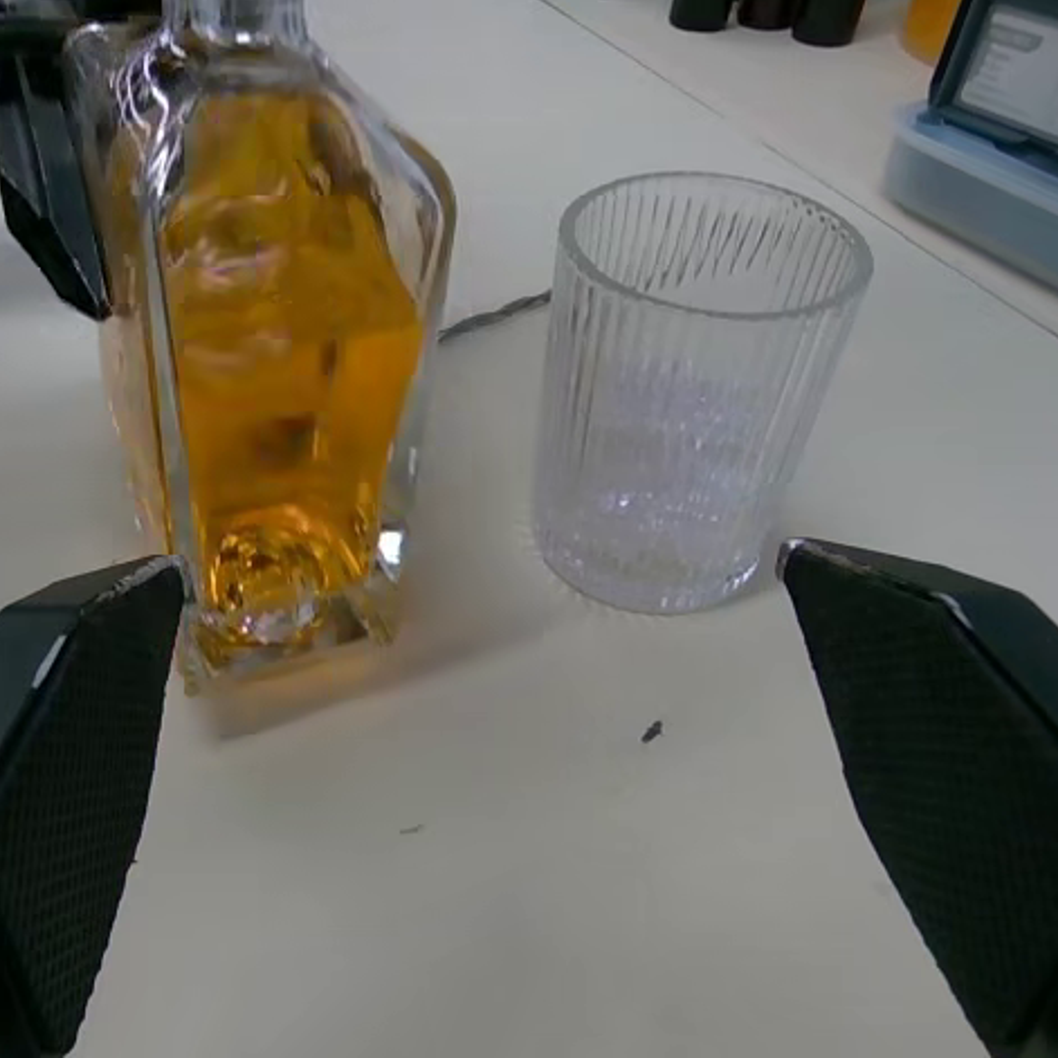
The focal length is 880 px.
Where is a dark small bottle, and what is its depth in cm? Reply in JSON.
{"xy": [832, 25], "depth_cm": 53.7}
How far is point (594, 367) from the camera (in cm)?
20.4
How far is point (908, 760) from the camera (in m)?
0.080
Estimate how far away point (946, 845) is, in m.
0.074
